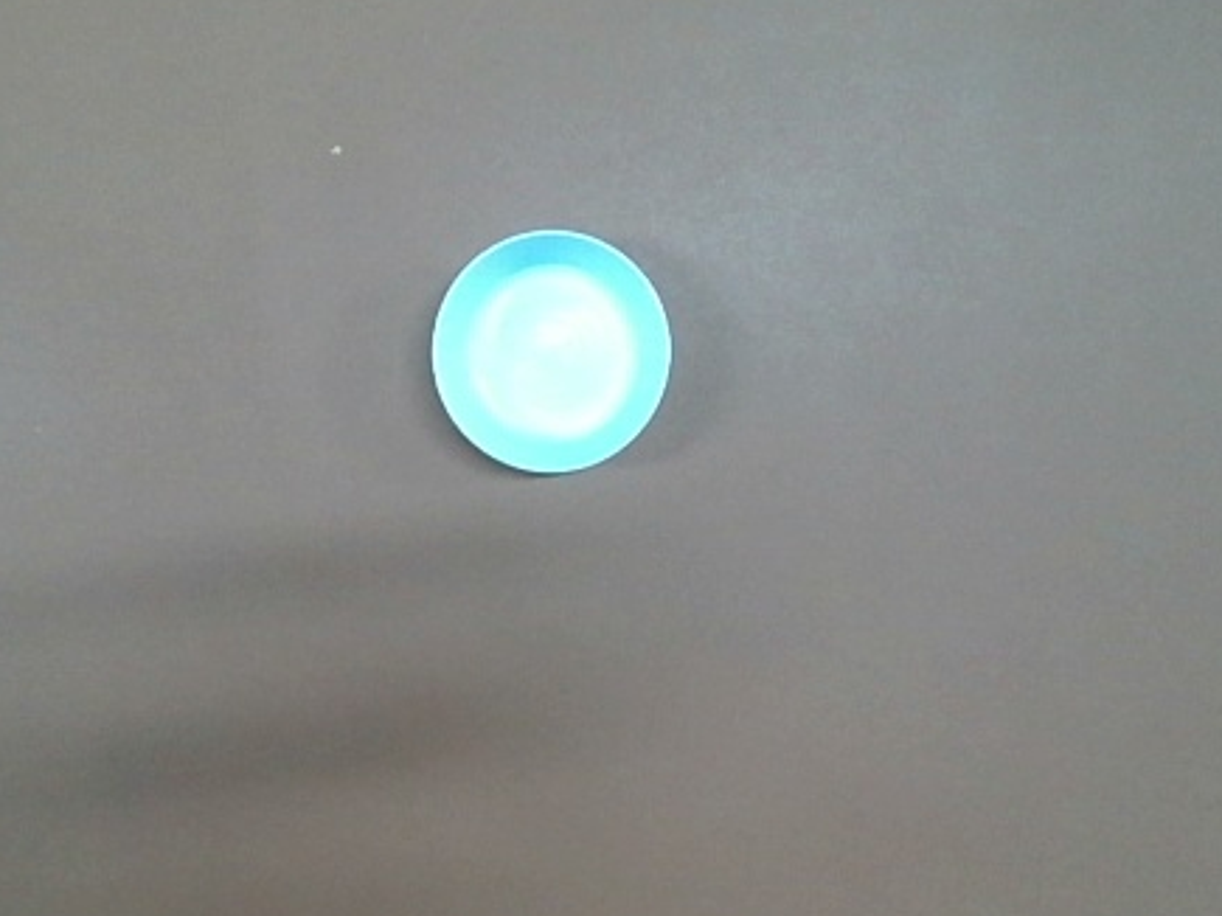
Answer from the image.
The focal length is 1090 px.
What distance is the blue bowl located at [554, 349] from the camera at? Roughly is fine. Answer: ~59 centimetres
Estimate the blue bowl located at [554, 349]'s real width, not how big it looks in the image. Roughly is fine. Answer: ~13 centimetres
